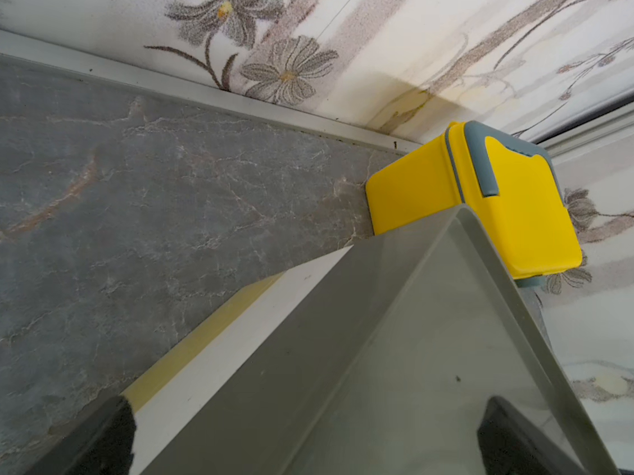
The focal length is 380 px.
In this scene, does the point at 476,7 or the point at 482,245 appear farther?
the point at 476,7

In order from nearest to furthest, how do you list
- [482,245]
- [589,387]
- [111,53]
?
[482,245]
[111,53]
[589,387]

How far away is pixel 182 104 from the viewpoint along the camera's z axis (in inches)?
14.09

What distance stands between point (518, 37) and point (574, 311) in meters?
0.553

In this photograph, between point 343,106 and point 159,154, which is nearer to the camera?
point 159,154

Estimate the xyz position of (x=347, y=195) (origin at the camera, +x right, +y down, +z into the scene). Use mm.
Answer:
(36, -50, 461)

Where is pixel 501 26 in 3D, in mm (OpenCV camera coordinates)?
(213, -230, 426)

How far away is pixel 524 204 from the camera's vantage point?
1.340 ft

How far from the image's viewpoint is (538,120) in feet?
2.323

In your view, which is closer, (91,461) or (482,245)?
(91,461)

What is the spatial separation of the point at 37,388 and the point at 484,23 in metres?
0.508

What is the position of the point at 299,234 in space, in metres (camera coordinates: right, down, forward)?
(-0.018, -0.004, 0.395)

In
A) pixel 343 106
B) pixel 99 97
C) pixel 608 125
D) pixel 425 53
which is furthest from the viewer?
pixel 608 125

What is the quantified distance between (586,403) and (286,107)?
0.777 meters

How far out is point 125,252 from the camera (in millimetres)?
280

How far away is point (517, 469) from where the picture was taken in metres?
0.085

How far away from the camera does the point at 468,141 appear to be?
1.235 ft

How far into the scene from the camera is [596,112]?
707 mm

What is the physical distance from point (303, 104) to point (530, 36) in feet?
0.950

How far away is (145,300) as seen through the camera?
11.10 inches

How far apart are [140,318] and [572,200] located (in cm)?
81.6

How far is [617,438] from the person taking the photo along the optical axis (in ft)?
2.418

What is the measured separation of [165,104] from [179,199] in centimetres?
8.6
